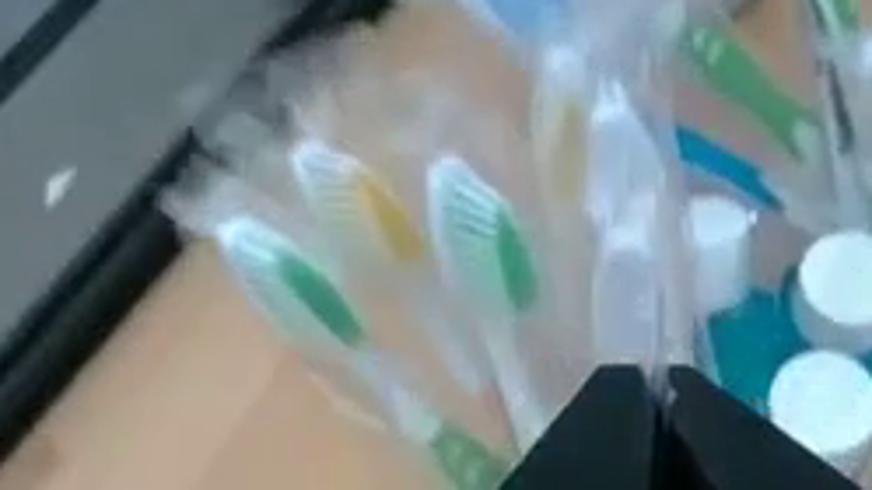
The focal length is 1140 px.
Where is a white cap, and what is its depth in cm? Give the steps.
Location: (849, 271)
Opposite edges: (839, 348), (860, 234)
Apparent size = sqrt((860 - 839)^2 + (348 - 234)^2) = 116 px
True size ≈ 2.6 cm
Depth = focal length * true size / apparent size = 1140 * 2.6 / 116 = 25.6 cm
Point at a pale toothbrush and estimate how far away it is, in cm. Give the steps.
Location: (365, 218)
Opposite edges: (303, 142), (481, 363)
Apparent size = sqrt((481 - 303)^2 + (363 - 142)^2) = 284 px
True size ≈ 5.2 cm
Depth = focal length * true size / apparent size = 1140 * 5.2 / 284 = 20.9 cm
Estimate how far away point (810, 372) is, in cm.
24.0
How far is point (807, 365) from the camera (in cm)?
24.1
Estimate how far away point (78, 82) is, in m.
1.66
